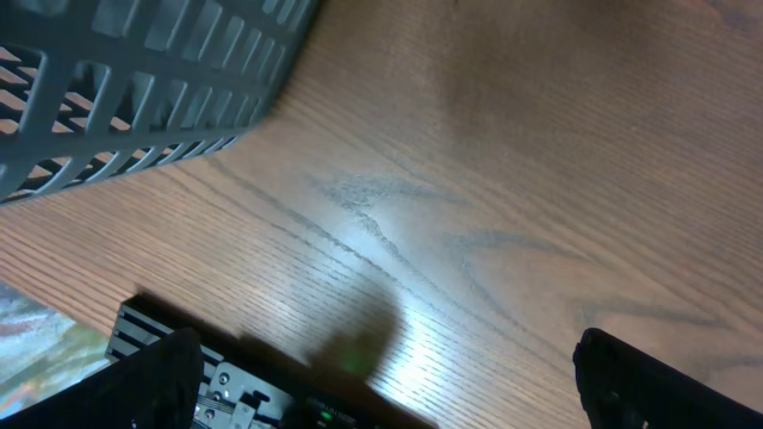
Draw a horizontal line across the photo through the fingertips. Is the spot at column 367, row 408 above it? no
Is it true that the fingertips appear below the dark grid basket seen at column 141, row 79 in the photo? yes
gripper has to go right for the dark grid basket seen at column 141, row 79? no
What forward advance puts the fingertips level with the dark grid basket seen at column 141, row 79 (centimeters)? 9.0 cm
